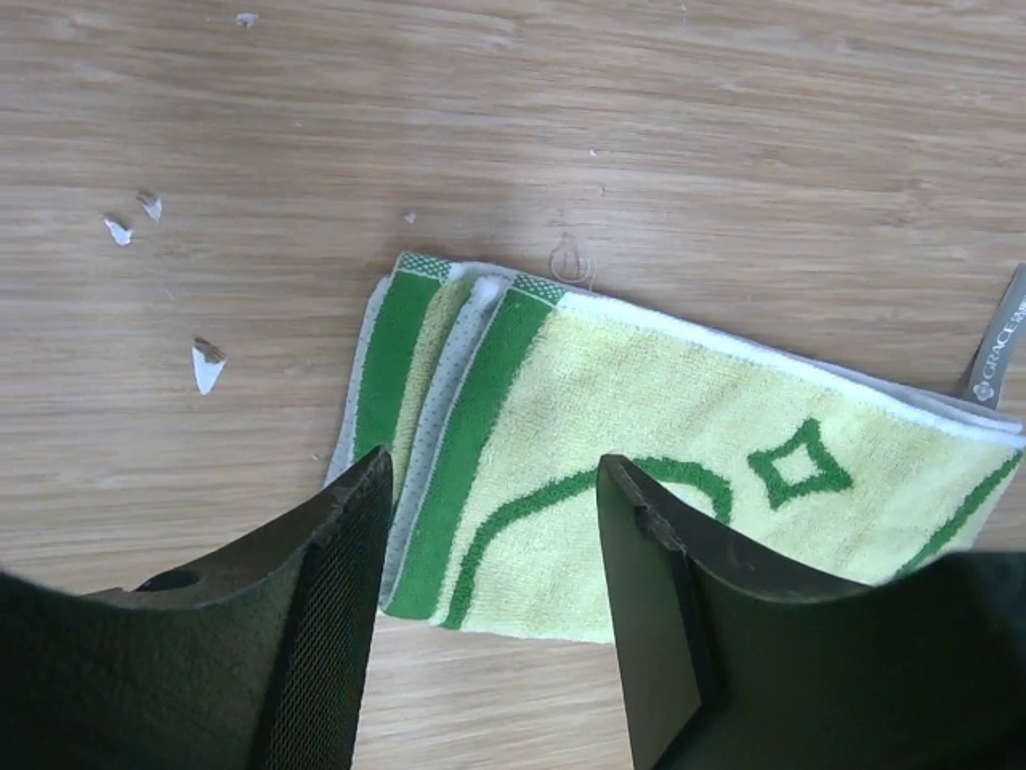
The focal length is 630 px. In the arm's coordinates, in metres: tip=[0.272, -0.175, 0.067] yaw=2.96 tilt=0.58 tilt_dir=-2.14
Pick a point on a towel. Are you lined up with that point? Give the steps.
Towel: at (500, 377)
Where the gripper would land: (464, 397)
Offset right in the image: about 0.011 m
Offset up in the image: about 0.005 m
Image right, in the arm's axes = (cos(yaw), sin(yaw)) = (cos(2.96), sin(2.96)) = (-0.984, 0.181)
Image up, in the arm's axes = (-sin(yaw), cos(yaw)) = (-0.181, -0.984)
Move = offset right * image right + offset up * image up = 0.011 * (-0.984, 0.181) + 0.005 * (-0.181, -0.984) = (-0.012, -0.003) m
Target = tip + move = (0.272, -0.175) + (-0.012, -0.003) = (0.260, -0.178) m
Length of the move = sqrt((-0.012)^2 + (-0.003)^2) = 0.012 m
Lined up (within 0.02 m)? 0.012 < 0.02, so yes
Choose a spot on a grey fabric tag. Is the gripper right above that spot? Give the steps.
Grey fabric tag: at (996, 352)
Where the gripper would land: (464, 397)
Offset right in the image: about 0.219 m
Offset up in the image: about -0.003 m
Image right, in the arm's axes = (cos(yaw), sin(yaw)) = (cos(2.96), sin(2.96)) = (-0.984, 0.181)
Image up, in the arm's axes = (-sin(yaw), cos(yaw)) = (-0.181, -0.984)
Move = offset right * image right + offset up * image up = 0.219 * (-0.984, 0.181) + (-0.003) * (-0.181, -0.984) = (-0.215, 0.043) m
Target = tip + move = (0.272, -0.175) + (-0.215, 0.043) = (0.057, -0.132) m
Length of the move = sqrt((-0.215)^2 + 0.043^2) = 0.219 m
Lined up (within 0.02 m)? 0.219 >= 0.02, so no
